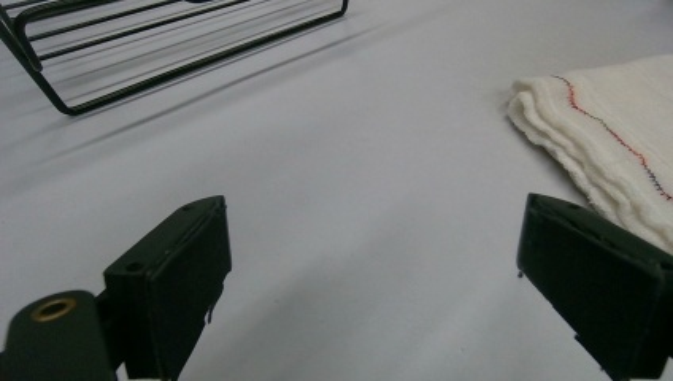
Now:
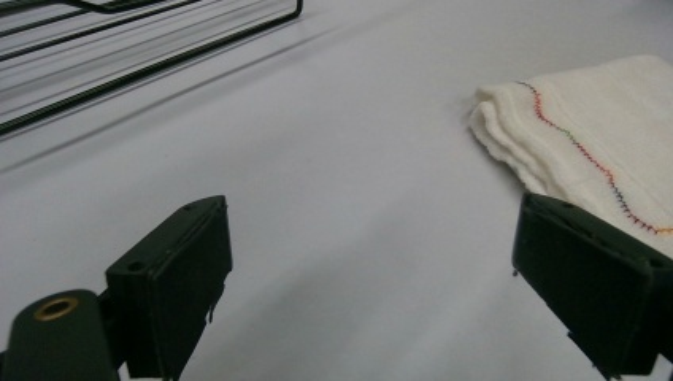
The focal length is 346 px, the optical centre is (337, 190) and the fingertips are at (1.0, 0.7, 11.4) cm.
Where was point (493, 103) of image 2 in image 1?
[531, 93]
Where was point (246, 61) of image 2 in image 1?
[294, 54]
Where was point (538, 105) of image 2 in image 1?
[572, 96]
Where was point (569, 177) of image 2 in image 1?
[605, 158]
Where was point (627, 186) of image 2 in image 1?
[659, 168]
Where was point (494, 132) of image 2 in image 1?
[532, 119]
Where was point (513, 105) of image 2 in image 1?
[549, 95]
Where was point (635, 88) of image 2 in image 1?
[663, 83]
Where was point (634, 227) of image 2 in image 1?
[667, 204]
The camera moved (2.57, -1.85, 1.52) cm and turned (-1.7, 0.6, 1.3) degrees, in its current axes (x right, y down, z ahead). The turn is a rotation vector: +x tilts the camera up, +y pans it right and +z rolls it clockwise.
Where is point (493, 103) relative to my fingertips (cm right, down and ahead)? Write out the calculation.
Match in image 1: (531, 93)
Lens distortion: small
Without the rotation = (531, 93) rotated by (1.7, -0.6, -1.3) degrees = (526, 78)
Shift in x = 526 − 493 = 33 px
Pixels from centre = 526 − 337 = 189 px
Depth = (focal length × move right − pixels from centre × move ahead) ÷ shift = (346 × 2.57 − 189 × 1.52) ÷ 33 = (889.22 − 287.28) ÷ 33 = 601.94 ÷ 33 = 18.2 cm
Right of the camera = (x − centre x) × depth ÷ focal length = (493 − 337) × 18.2 ÷ 346 = 8.2 cm
Down from the camera = (y − centre y) × depth ÷ focal length = (103 − 190) × 18.2 ÷ 346 = -4.6 cm
Offset = (right, down, depth) − fingertips = (8.2, -4.6, 18.2) − (1.0, 0.7, 11.4) = (7.2, -5.3, 6.8) cm
Between the fingers? no
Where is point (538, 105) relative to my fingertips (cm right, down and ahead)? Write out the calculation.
Match in image 1: (572, 96)
Lens distortion: small
Without the rotation = (572, 96) rotated by (1.7, -0.6, -1.3) degrees = (566, 80)
Shift in x = 566 − 538 = 28 px
Pixels from centre = 566 − 337 = 229 px
Depth = (focal length × move right − pixels from centre × move ahead) ÷ shift = (346 × 2.57 − 229 × 1.52) ÷ 28 = (889.22 − 348.08) ÷ 28 = 541.14 ÷ 28 = 19.3 cm
Right of the camera ≈ 11.4 cm
Down from the camera ≈ -4.8 cm
Offset = (right, down, depth) − fingertips = (11.4, -4.8, 19.3) − (1.0, 0.7, 11.4) = (10.4, -5.5, 7.9) cm
Between the fingers? no
